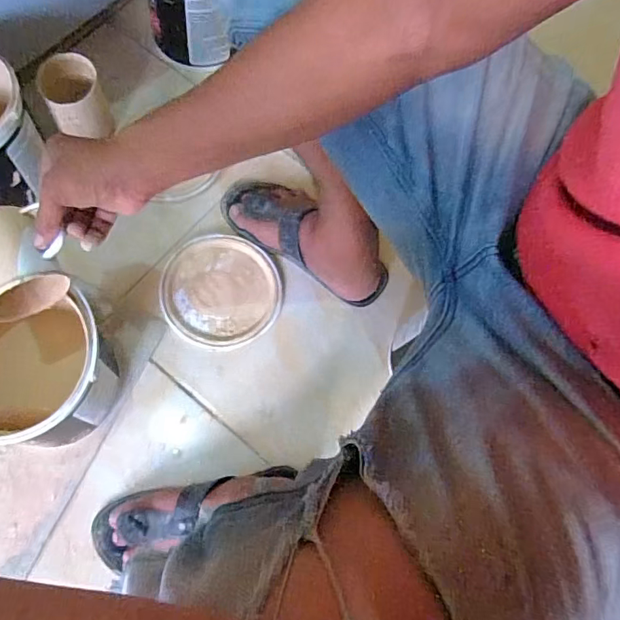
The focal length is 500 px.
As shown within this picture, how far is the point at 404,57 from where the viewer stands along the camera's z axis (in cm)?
35.0

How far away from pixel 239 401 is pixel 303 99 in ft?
1.435

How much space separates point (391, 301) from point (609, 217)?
0.477 meters

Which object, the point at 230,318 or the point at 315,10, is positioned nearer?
the point at 315,10

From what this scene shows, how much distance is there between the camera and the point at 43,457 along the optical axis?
1.979ft

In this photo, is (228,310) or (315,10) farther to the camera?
(228,310)

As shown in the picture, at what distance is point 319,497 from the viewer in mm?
239

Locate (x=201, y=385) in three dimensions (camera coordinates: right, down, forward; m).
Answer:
(-0.157, 0.108, 0.683)

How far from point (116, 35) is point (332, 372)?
67.8 cm

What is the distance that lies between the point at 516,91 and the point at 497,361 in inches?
8.59

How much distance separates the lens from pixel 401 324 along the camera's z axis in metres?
0.735

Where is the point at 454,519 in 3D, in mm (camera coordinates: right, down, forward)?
(62, 93, 233)

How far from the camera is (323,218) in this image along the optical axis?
2.047 feet

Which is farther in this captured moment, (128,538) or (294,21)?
(128,538)

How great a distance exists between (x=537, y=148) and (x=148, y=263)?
52.3 cm

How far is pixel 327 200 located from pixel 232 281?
206 millimetres

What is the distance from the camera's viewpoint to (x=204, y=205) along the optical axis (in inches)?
29.76

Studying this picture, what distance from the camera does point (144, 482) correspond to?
63.0 centimetres

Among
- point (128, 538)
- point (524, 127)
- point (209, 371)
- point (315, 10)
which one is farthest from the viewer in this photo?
point (209, 371)

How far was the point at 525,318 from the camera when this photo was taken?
37.9cm

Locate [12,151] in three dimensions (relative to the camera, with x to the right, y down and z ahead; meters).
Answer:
(-0.403, -0.214, 0.614)

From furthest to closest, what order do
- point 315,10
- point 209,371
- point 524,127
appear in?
point 209,371 > point 524,127 > point 315,10

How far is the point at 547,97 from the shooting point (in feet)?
1.449
